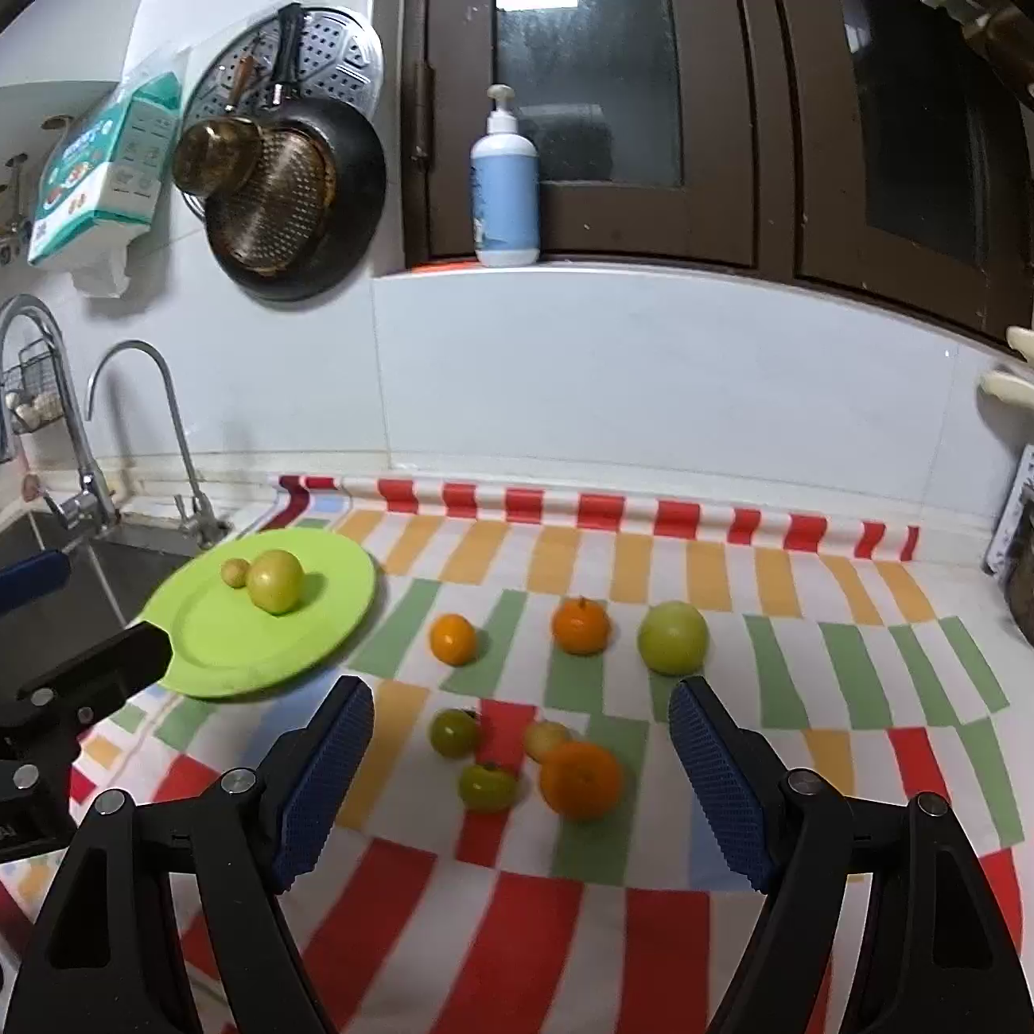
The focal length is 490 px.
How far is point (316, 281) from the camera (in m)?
0.399
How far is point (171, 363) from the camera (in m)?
0.498
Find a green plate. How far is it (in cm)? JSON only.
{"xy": [233, 647], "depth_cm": 32.7}
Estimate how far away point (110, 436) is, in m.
0.588
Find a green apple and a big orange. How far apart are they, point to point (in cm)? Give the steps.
Green apple: pixel (674, 630), depth ≈ 29.9 cm
Big orange: pixel (582, 777), depth ≈ 21.4 cm
Offset in the image plane ≈ 8.9 cm
Depth offset = 29.9 - 21.4 = 8.5 cm
Distance = √(offset in the image plane² + depth offset²) = √(8.9² + 8.5²) = 12.3 cm
